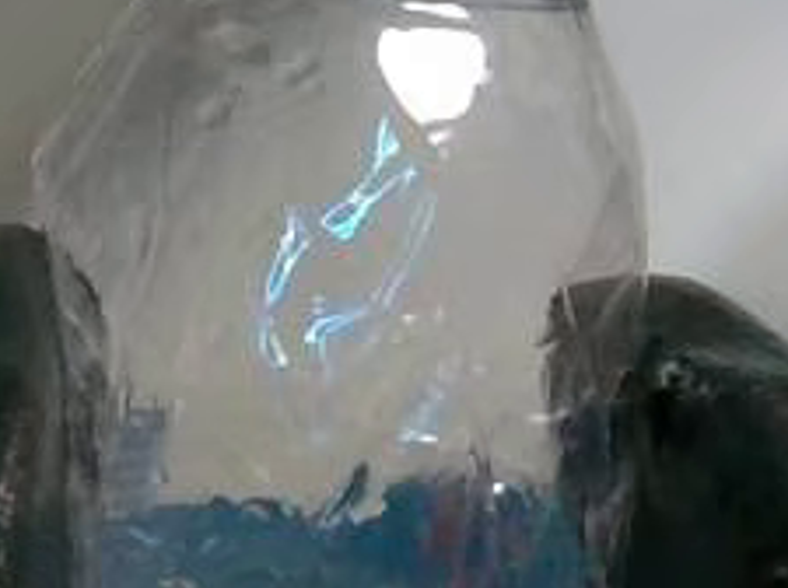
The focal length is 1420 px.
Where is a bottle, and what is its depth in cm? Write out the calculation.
Position in the image: (334, 166)
Opposite edges: (107, 350), (625, 358)
Size in pixels = sqrt((625 - 107)^2 + (358 - 350)^2) = 518 px
Real size: about 3.3 cm
Depth = focal length * real size / size in pixels = 1420 * 3.3 / 518 = 9.0 cm
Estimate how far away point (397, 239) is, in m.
0.088
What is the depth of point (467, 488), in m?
0.087
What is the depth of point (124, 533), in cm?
9.1
